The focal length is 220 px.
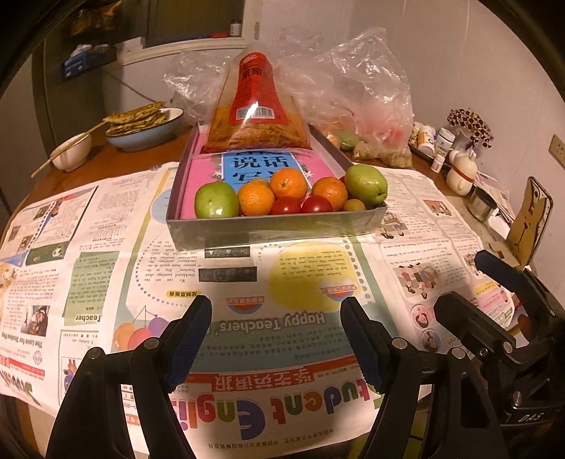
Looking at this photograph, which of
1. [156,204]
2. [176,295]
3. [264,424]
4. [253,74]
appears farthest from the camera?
[253,74]

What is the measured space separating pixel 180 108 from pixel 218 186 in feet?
1.21

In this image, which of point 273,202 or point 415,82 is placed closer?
point 273,202

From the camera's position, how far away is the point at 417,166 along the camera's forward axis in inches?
17.17

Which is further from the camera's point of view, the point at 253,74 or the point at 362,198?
the point at 253,74

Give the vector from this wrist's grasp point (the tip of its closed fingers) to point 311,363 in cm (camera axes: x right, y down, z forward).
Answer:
(2.5, 5.5, 1.1)

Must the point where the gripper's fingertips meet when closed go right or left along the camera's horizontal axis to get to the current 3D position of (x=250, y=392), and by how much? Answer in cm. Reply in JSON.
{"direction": "left", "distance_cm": 1.8}

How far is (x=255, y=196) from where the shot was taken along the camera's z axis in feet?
0.68

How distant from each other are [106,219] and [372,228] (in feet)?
1.08

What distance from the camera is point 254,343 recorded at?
0.15m

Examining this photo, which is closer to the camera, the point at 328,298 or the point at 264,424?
the point at 264,424

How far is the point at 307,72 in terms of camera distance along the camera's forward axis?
0.996 ft

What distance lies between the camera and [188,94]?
0.37m

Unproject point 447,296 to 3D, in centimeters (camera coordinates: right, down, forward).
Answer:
(8.6, 2.8, 8.3)

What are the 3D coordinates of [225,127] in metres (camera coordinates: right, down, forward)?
(-0.085, -0.182, 0.308)

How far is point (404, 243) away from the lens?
0.24 metres

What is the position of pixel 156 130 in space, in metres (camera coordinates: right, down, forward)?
(-0.229, -0.209, 0.323)

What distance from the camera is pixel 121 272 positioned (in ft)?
0.56

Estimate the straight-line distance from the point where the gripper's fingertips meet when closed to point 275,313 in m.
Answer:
0.04

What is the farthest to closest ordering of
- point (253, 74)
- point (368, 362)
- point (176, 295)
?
1. point (253, 74)
2. point (176, 295)
3. point (368, 362)

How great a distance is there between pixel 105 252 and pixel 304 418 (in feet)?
0.80

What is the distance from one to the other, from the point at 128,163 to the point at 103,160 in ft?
0.29

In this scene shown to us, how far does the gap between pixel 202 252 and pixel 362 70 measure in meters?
0.40

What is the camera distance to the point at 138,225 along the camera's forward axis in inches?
8.40

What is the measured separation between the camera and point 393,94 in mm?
276

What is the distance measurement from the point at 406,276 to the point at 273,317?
0.15 meters

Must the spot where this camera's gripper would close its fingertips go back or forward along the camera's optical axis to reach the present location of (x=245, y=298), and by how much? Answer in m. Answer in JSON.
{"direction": "forward", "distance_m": 0.044}
